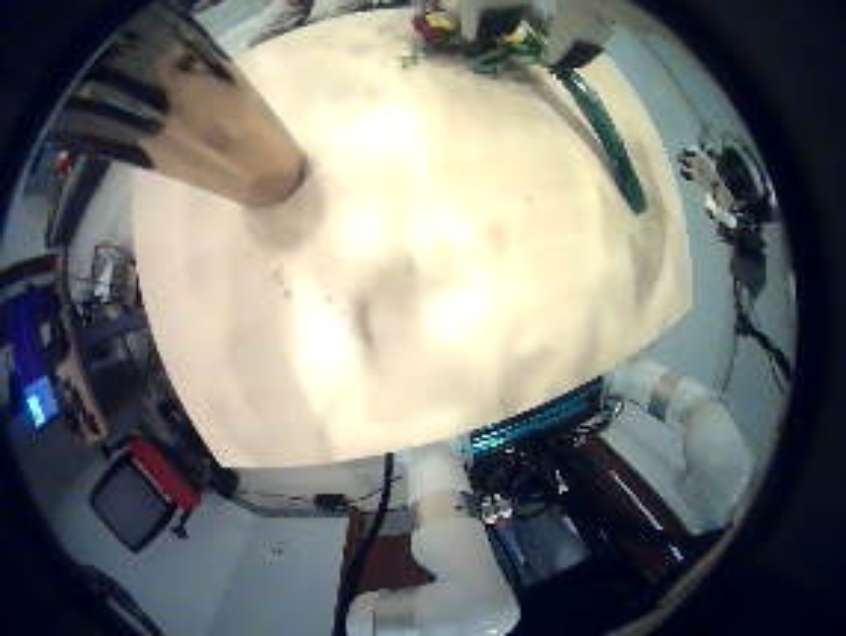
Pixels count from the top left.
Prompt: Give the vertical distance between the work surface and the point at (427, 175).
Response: It's 0.0 centimeters up.

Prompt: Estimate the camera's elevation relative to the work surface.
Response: The camera is at 26.3 centimeters.

